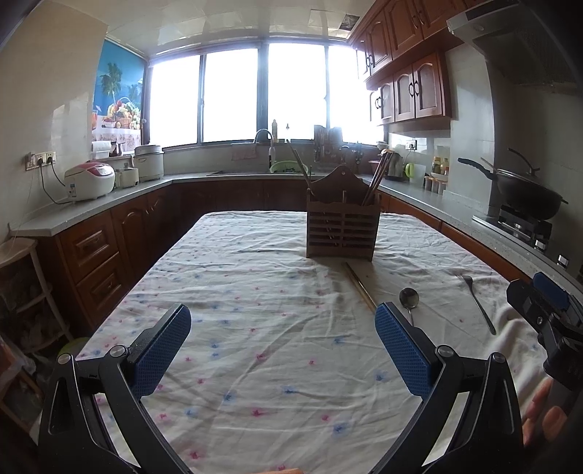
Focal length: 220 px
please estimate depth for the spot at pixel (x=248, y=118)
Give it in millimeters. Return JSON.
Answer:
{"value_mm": 2040}
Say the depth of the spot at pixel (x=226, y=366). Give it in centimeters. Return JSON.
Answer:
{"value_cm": 20.6}
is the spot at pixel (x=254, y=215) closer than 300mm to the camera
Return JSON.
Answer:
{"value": false}
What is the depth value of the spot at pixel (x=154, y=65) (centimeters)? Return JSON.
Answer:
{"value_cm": 168.6}
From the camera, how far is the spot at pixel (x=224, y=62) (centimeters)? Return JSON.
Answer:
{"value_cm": 179.9}
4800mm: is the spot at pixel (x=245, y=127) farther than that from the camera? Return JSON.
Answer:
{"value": false}
